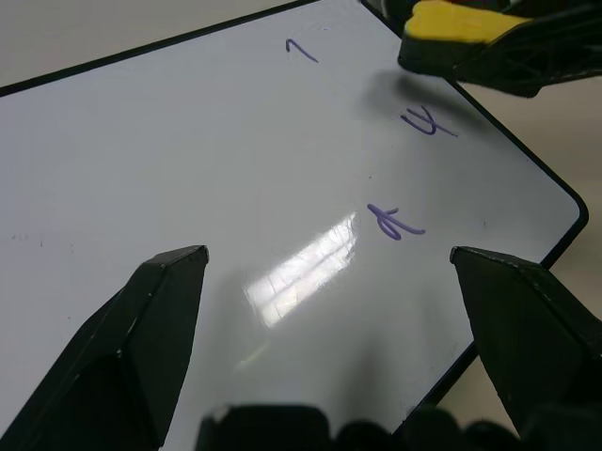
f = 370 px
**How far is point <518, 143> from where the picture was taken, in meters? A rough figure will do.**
0.21 meters

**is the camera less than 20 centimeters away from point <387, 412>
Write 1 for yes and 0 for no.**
1

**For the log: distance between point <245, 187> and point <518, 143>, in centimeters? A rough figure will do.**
16 centimeters

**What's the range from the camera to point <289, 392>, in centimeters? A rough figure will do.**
12 centimeters

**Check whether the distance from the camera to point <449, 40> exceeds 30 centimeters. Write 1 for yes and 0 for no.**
0

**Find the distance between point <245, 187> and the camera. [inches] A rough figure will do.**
6 inches

